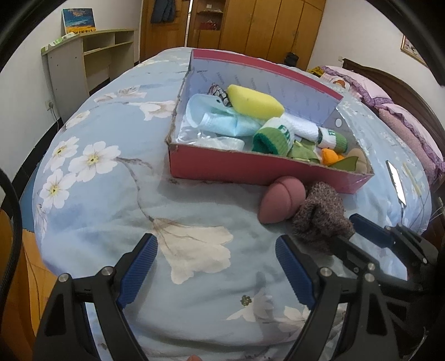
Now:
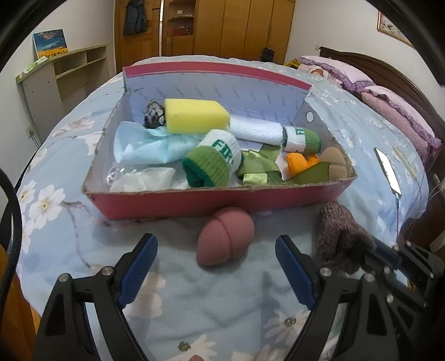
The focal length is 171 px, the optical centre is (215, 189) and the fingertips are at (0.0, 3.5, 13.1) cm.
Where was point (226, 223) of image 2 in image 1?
[288, 187]
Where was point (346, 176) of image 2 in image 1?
[366, 172]
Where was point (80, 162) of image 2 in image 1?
[136, 125]
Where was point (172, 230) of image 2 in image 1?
[239, 192]
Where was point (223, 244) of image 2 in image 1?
[286, 203]
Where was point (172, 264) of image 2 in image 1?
[240, 220]
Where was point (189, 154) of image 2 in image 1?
[261, 131]
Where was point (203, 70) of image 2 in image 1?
[261, 67]
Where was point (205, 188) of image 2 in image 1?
[280, 156]
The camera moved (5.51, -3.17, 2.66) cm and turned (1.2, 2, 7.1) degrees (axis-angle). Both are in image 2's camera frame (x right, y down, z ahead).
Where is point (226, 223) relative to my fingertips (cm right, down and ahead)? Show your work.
Same point in image 1: (288, 187)
Lens distortion: too large to triangulate
Depth ≈ 12.0 cm
Right of the camera = (x - centre x) · depth / focal length = (226 - 215) · 12.0 / 171 = 0.8 cm
Down from the camera = (y - centre y) · depth / focal length = (223 - 189) · 12.0 / 171 = 2.4 cm
From the fingertips = (right, down, depth) - fingertips = (0.8, 2.4, 12.0) - (0.0, 3.5, 13.1) = (0.8, -1.1, -1.1) cm
If I closed now, would that point be between the fingertips? maybe
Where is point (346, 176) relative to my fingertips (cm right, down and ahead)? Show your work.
Same point in image 1: (366, 172)
Lens distortion: too large to triangulate
Depth ≈ 15.6 cm
Right of the camera ≈ 15.4 cm
Down from the camera ≈ -1.6 cm
From the fingertips = (right, down, depth) - fingertips = (15.4, -1.6, 15.6) - (0.0, 3.5, 13.1) = (15.4, -5.1, 2.5) cm
If I closed now, would that point be between the fingertips? no
